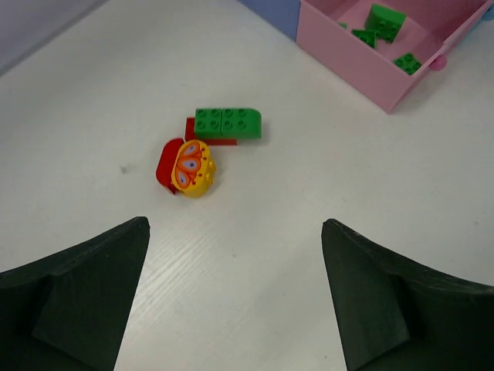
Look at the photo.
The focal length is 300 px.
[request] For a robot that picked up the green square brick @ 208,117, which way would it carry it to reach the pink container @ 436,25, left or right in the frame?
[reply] Right
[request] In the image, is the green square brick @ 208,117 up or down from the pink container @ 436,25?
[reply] Down
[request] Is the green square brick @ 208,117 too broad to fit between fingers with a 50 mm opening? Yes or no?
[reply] No
